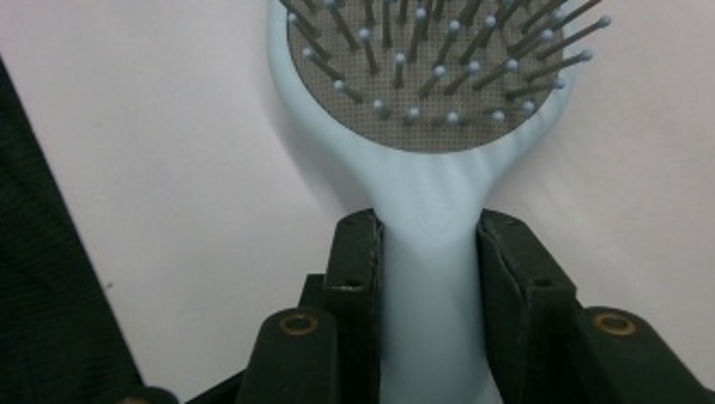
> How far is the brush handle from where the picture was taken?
About 92 mm.
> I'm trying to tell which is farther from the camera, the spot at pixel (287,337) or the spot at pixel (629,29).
The spot at pixel (629,29).
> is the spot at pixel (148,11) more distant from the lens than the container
I can't tell, because I don't see any container.
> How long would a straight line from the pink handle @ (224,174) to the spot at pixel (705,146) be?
I don't see the pink handle anywhere in the frame.
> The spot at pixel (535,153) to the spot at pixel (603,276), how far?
About 40 mm.
